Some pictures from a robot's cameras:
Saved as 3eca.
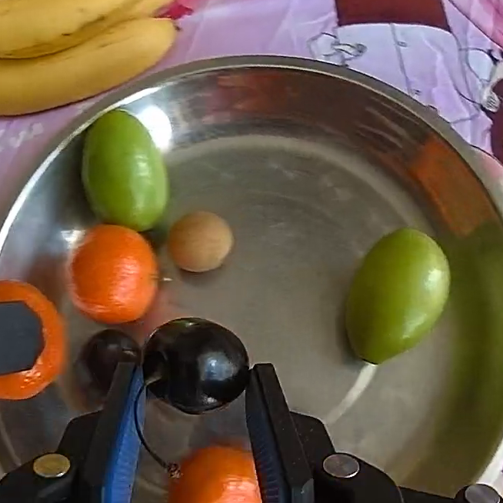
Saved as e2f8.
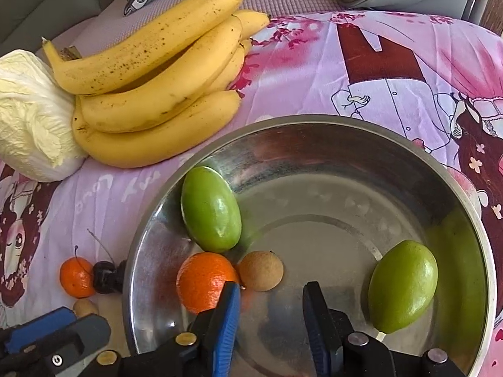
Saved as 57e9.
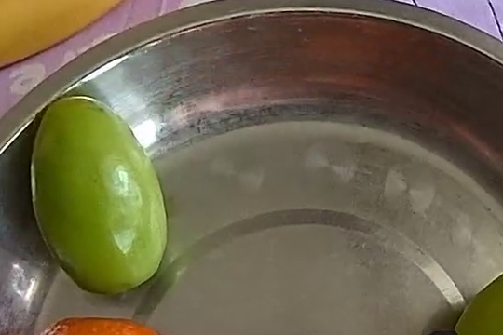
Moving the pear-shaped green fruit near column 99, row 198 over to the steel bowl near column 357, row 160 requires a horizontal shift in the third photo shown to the right.
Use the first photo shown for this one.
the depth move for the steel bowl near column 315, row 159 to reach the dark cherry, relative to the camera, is closer
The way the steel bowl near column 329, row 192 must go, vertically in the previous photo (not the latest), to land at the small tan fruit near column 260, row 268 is down.
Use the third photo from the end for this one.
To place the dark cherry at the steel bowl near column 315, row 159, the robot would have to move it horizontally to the right in the image.
